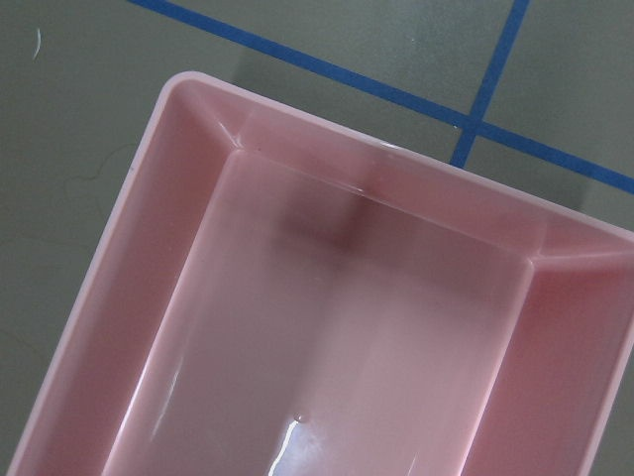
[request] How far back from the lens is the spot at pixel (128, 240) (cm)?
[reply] 23.2 cm
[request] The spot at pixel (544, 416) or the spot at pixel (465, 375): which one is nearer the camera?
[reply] the spot at pixel (544, 416)
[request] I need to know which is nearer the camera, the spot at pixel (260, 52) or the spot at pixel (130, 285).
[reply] the spot at pixel (130, 285)
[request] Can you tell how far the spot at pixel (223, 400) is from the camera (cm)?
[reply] 30.8 cm
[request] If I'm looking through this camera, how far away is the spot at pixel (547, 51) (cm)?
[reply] 31.7 cm
